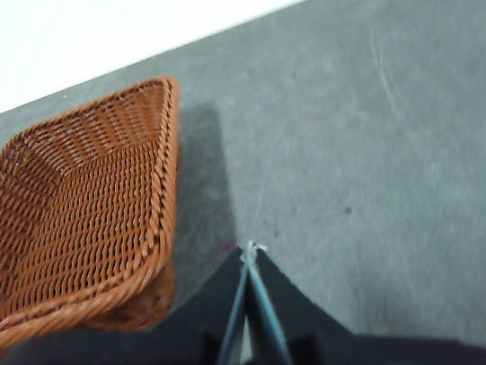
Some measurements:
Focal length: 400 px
| the basket at pixel (66, 224) offset left or right | left 16.1 cm |
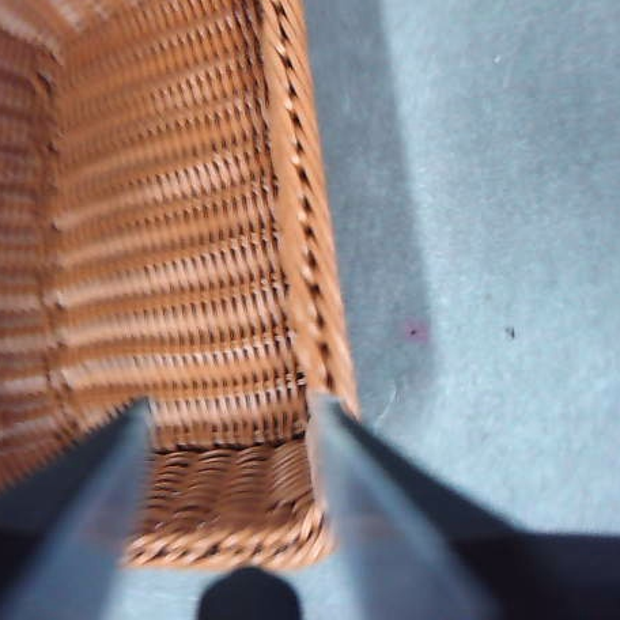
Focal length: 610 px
| the empty basket at pixel (302, 253) offset left or right | right 2.1 cm |
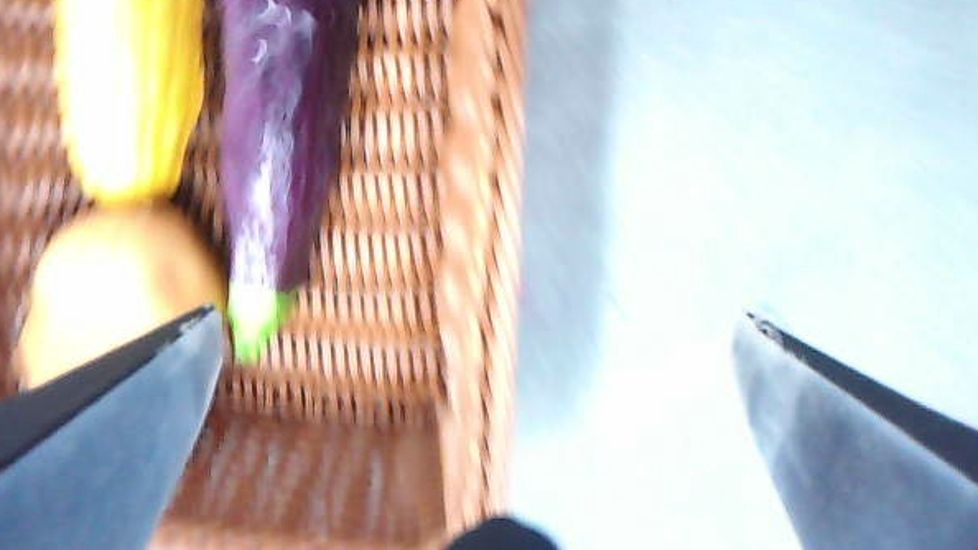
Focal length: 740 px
| the eggplant offset left or right | left 6.1 cm |
